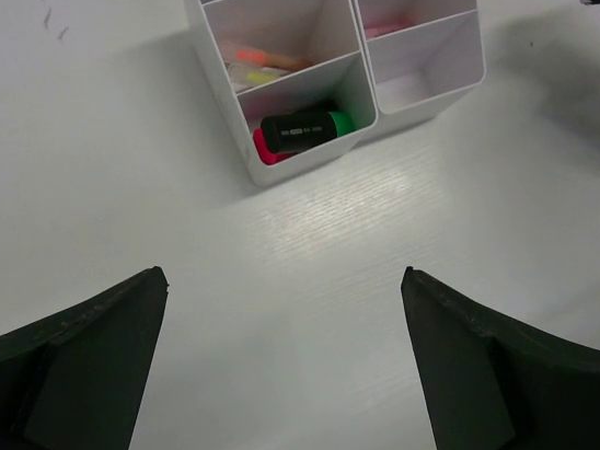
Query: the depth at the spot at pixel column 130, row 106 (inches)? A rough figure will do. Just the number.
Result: 14
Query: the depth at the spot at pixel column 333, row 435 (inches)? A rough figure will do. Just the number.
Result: 14
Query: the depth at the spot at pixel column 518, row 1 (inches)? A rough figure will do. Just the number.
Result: 17
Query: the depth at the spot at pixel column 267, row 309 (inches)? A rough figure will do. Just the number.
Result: 14
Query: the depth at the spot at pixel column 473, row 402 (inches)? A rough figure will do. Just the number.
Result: 4
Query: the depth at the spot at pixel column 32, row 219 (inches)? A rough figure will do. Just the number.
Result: 13
